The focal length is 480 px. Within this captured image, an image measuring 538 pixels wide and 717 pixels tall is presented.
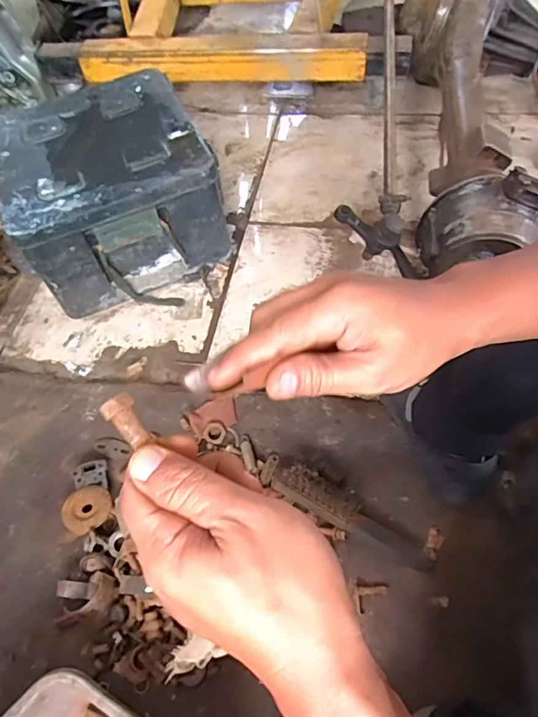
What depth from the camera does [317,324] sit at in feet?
0.833

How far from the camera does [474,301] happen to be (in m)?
0.268

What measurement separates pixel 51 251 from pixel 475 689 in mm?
857

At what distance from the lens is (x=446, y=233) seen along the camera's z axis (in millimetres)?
724

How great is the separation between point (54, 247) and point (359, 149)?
0.720 meters

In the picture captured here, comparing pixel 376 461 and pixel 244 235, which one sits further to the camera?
pixel 244 235

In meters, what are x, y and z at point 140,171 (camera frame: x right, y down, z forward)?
(-0.216, -0.313, 0.821)

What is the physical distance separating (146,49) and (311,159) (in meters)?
0.444

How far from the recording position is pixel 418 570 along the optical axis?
635 millimetres

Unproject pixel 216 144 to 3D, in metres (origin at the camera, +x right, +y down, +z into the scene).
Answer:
(-0.127, -0.513, 1.178)

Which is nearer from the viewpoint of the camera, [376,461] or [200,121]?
[376,461]

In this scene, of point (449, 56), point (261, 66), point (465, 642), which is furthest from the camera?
point (261, 66)

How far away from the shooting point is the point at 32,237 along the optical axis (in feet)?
2.513

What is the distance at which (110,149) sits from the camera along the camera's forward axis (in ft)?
2.865

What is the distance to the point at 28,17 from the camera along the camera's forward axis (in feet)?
4.352

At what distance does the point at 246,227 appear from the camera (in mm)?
1040

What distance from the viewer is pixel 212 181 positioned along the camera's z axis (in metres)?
0.830

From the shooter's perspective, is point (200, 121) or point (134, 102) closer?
point (134, 102)

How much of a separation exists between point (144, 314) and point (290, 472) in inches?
17.56

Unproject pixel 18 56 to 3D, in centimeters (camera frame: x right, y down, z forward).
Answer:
(-56.9, -68.5, 112.1)

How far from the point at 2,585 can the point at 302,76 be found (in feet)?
3.773

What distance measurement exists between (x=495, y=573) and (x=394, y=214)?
1.739 feet

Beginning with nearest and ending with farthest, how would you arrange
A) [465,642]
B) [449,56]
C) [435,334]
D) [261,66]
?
[435,334] → [465,642] → [449,56] → [261,66]
